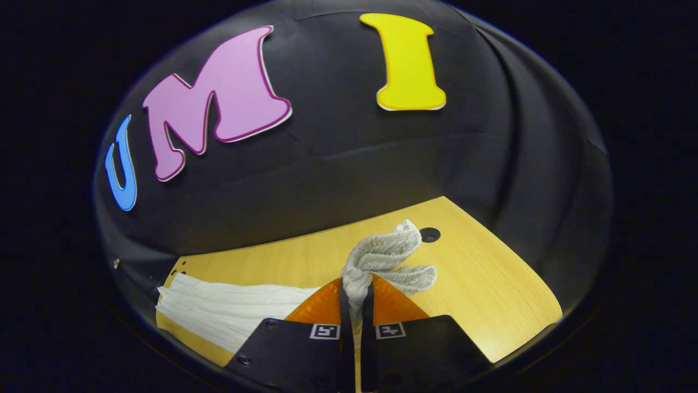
What's the depth to point (476, 212)? -> 487 millimeters
I want to know how far point (368, 158) is from the camera. -> 353 millimeters
the depth at point (275, 176)? -> 334 millimeters
